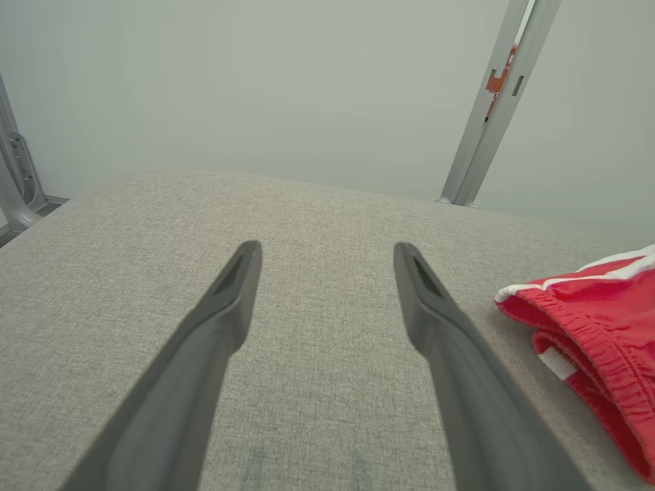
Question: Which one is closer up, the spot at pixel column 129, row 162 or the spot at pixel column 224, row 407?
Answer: the spot at pixel column 224, row 407

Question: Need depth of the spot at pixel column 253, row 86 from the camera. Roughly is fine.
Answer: roughly 62 centimeters

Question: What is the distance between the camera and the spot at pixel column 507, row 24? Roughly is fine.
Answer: roughly 54 centimeters

